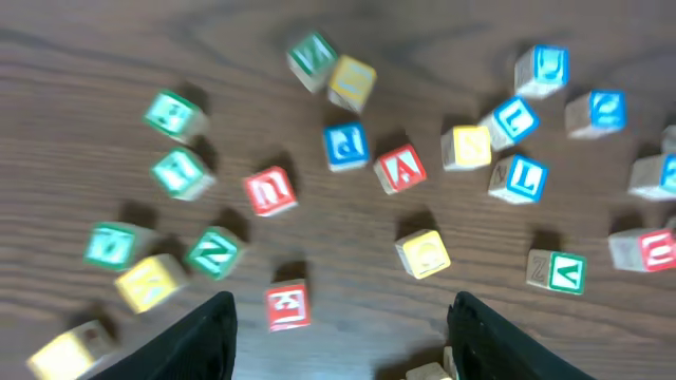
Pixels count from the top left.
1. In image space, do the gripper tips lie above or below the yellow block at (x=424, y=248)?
Below.
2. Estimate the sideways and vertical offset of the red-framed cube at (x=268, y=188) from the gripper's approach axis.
Left by 5.4 centimeters, down by 4.2 centimeters.
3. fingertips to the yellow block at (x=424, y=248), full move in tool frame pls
Right by 6.5 centimeters, down by 8.5 centimeters, forward by 14.8 centimeters.
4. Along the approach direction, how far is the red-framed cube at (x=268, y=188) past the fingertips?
About 16.5 centimeters.
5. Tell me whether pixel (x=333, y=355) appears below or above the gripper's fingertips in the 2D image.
Below.
